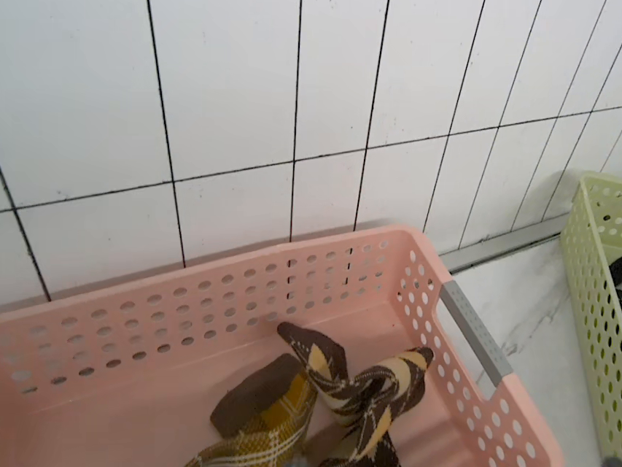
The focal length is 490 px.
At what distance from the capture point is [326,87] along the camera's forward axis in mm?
332

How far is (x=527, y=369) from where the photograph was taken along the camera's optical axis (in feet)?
1.302

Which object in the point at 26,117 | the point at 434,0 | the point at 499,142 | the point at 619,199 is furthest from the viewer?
the point at 619,199

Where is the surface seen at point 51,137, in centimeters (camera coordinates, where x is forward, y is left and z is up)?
(29.5, 12.9, 4.8)

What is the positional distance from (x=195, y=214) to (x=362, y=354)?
161mm

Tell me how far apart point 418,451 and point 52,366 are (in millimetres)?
240

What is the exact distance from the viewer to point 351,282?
0.414 m

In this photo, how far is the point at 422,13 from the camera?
318 millimetres

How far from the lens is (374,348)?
0.404 m

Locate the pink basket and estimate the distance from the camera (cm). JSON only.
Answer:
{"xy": [196, 286], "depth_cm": 36.4}

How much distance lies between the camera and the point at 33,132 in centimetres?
29.1

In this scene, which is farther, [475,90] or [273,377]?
[475,90]

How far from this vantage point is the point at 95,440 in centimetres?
35.5

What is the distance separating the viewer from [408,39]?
1.078 ft

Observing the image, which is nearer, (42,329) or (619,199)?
(42,329)

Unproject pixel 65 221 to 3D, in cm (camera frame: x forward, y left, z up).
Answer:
(33.3, 13.7, 0.8)

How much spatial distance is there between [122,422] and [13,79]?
0.205m

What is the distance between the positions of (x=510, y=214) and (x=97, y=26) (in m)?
0.423
